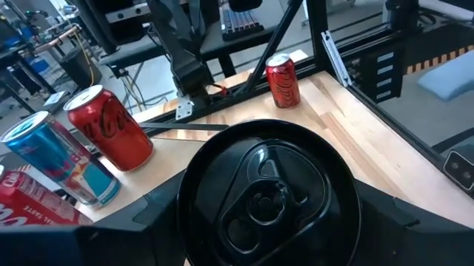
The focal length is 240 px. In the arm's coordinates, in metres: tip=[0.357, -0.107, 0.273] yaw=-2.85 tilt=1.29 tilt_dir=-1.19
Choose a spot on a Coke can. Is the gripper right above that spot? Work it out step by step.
Coke can: at (32, 206)
Spot straight below the gripper: below the picture
Gap right in the picture: about -0.233 m
Gap up in the picture: about 0.065 m
Picture right, in the arm's axes = (cos(yaw), sin(yaw)) = (cos(-2.85), sin(-2.85)) = (-0.958, -0.287)
Picture up, in the arm's axes = (-sin(yaw), cos(yaw)) = (0.287, -0.958)
Move = gap right * picture right + gap up * picture up = -0.233 * (-0.958, -0.287) + 0.065 * (0.287, -0.958) = (0.242, 0.005) m
Goal = tip + move = (0.357, -0.107) + (0.242, 0.005) = (0.599, -0.102) m
Length of the move = sqrt(0.242^2 + 0.005^2) = 0.242 m
Lined up (within 0.02 m)? 0.242 >= 0.02, so no
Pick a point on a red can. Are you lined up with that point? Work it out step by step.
Red can: at (99, 117)
Spot straight below the gripper: below the picture
Gap right in the picture: about -0.203 m
Gap up in the picture: about 0.179 m
Picture right, in the arm's axes = (cos(yaw), sin(yaw)) = (cos(-2.85), sin(-2.85)) = (-0.958, -0.287)
Picture up, in the arm's axes = (-sin(yaw), cos(yaw)) = (0.287, -0.958)
Move = gap right * picture right + gap up * picture up = -0.203 * (-0.958, -0.287) + 0.179 * (0.287, -0.958) = (0.246, -0.113) m
Goal = tip + move = (0.357, -0.107) + (0.246, -0.113) = (0.603, -0.220) m
Length of the move = sqrt(0.246^2 + (-0.113)^2) = 0.271 m
Lined up (within 0.02 m)? 0.271 >= 0.02, so no
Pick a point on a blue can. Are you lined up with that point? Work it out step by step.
Blue can: at (37, 139)
Spot straight below the gripper: below the picture
Gap right in the picture: about -0.238 m
Gap up in the picture: about 0.123 m
Picture right, in the arm's axes = (cos(yaw), sin(yaw)) = (cos(-2.85), sin(-2.85)) = (-0.958, -0.287)
Picture up, in the arm's axes = (-sin(yaw), cos(yaw)) = (0.287, -0.958)
Move = gap right * picture right + gap up * picture up = -0.238 * (-0.958, -0.287) + 0.123 * (0.287, -0.958) = (0.263, -0.050) m
Goal = tip + move = (0.357, -0.107) + (0.263, -0.050) = (0.620, -0.157) m
Length of the move = sqrt(0.263^2 + (-0.050)^2) = 0.268 m
Lined up (within 0.02 m)? 0.268 >= 0.02, so no
